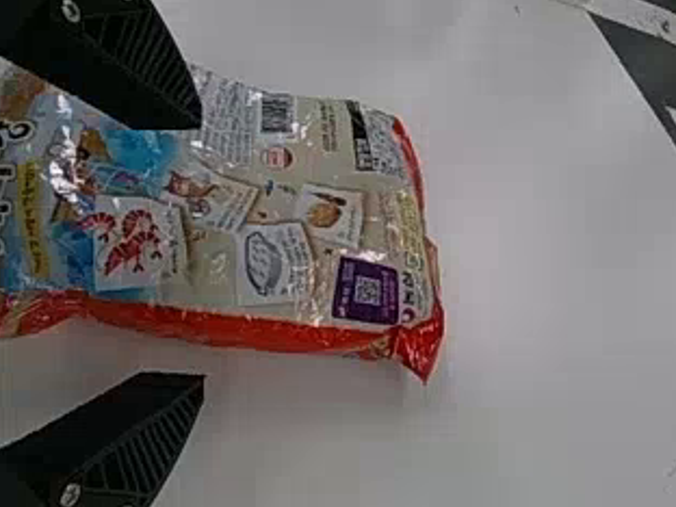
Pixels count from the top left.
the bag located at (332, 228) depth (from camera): 21.1 centimetres
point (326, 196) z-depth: 22.6 centimetres
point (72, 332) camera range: 20.2 centimetres
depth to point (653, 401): 27.4 centimetres
